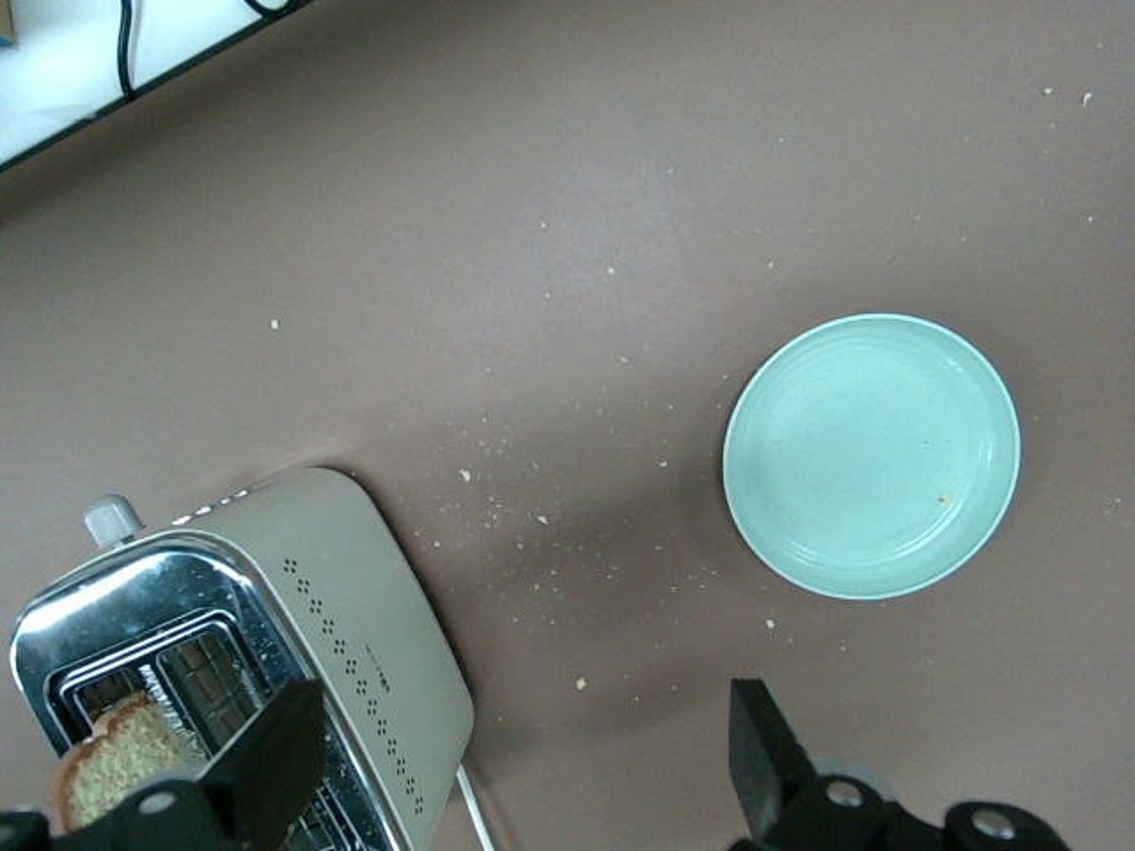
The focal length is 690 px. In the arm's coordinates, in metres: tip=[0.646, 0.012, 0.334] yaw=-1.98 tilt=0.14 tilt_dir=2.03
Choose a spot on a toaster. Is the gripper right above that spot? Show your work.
Toaster: at (281, 584)
Where the gripper would land: (600, 429)
Error right in the image ≈ -0.158 m
Error up in the image ≈ -0.050 m
Image right, in the arm's axes = (cos(yaw), sin(yaw)) = (cos(-1.98), sin(-1.98)) = (-0.398, -0.917)
Image up, in the arm's axes = (-sin(yaw), cos(yaw)) = (0.917, -0.398)
Move = error right × image right + error up × image up = -0.158 × (-0.398, -0.917) + (-0.050) × (0.917, -0.398) = (0.017, 0.165) m
New position = tip + move = (0.646, 0.012) + (0.017, 0.165) = (0.663, 0.177) m
Distance to move = √(0.017² + 0.165²) = 0.166 m
Lined up (within 0.02 m)? 0.166 ≥ 0.02, so no
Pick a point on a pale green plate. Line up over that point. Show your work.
Pale green plate: at (873, 438)
Where the gripper would land: (600, 429)
Error right in the image ≈ 0.191 m
Error up in the image ≈ -0.006 m
Image right, in the arm's axes = (cos(yaw), sin(yaw)) = (cos(-1.98), sin(-1.98)) = (-0.398, -0.917)
Image up, in the arm's axes = (-sin(yaw), cos(yaw)) = (0.917, -0.398)
Move = error right × image right + error up × image up = 0.191 × (-0.398, -0.917) + (-0.006) × (0.917, -0.398) = (-0.082, -0.173) m
New position = tip + move = (0.646, 0.012) + (-0.082, -0.173) = (0.564, -0.161) m
Distance to move = √((-0.082)² + (-0.173)²) = 0.191 m
Already lined up (within 0.02 m)? 0.191 ≥ 0.02, so no
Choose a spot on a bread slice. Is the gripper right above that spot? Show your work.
Bread slice: at (135, 743)
Where the gripper would land: (600, 429)
Error right in the image ≈ -0.230 m
Error up in the image ≈ -0.127 m
Image right, in the arm's axes = (cos(yaw), sin(yaw)) = (cos(-1.98), sin(-1.98)) = (-0.398, -0.917)
Image up, in the arm's axes = (-sin(yaw), cos(yaw)) = (0.917, -0.398)
Move = error right × image right + error up × image up = -0.230 × (-0.398, -0.917) + (-0.127) × (0.917, -0.398) = (-0.025, 0.261) m
New position = tip + move = (0.646, 0.012) + (-0.025, 0.261) = (0.621, 0.273) m
Distance to move = √((-0.025)² + 0.261²) = 0.262 m
Lined up (within 0.02 m)? 0.262 ≥ 0.02, so no
